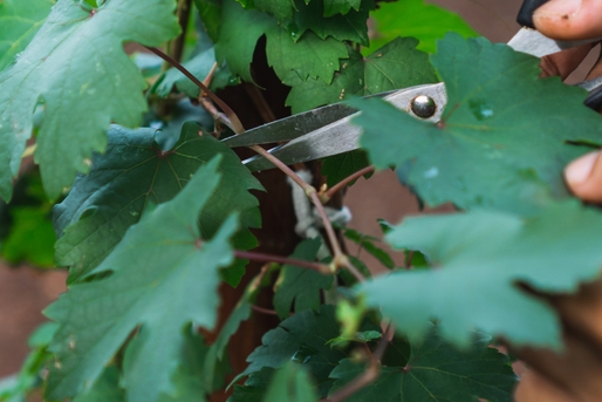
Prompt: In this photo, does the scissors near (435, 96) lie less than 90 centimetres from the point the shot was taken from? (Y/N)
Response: Y

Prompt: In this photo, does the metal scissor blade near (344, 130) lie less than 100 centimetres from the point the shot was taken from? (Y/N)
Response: Y

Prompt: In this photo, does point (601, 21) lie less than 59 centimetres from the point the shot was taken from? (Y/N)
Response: Y

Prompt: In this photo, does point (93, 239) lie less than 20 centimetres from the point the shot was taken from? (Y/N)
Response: N

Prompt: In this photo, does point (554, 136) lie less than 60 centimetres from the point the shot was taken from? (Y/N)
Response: Y

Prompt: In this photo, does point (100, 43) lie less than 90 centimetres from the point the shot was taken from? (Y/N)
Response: Y

